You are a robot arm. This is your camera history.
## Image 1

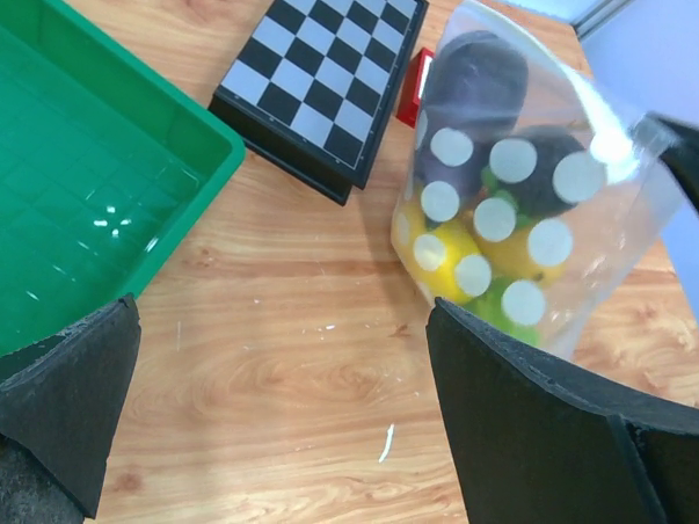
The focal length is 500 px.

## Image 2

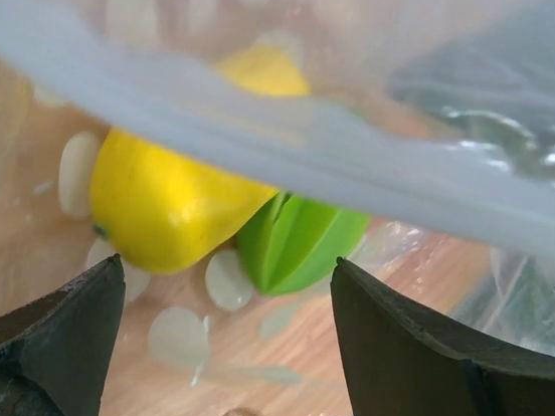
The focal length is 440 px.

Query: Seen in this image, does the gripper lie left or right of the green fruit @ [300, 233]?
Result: left
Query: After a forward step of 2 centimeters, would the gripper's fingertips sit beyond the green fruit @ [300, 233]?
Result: No
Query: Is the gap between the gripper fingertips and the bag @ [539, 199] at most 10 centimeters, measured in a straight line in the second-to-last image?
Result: No
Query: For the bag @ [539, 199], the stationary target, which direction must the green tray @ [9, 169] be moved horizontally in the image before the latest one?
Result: right
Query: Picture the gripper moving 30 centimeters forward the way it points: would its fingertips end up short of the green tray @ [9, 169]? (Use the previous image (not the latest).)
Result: No
